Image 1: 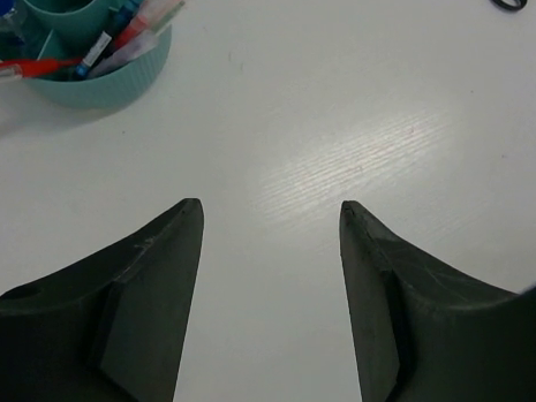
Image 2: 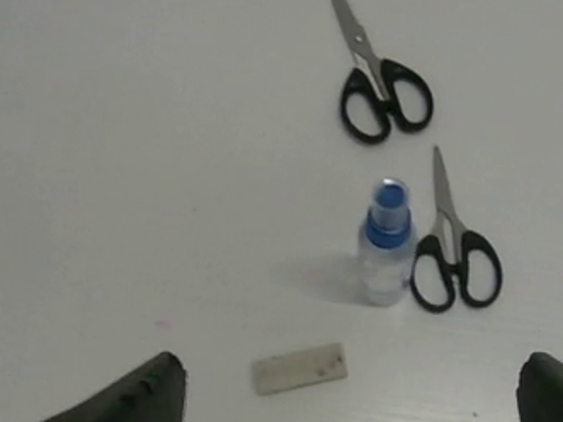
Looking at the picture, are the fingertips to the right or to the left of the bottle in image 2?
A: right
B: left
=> B
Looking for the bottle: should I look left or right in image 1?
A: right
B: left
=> B
